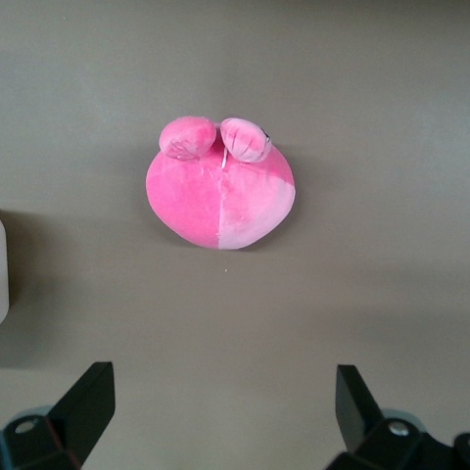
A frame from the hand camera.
Q: will need to grip the toy, how wide is it
Give it in centimeters.
A: 18.4 centimetres
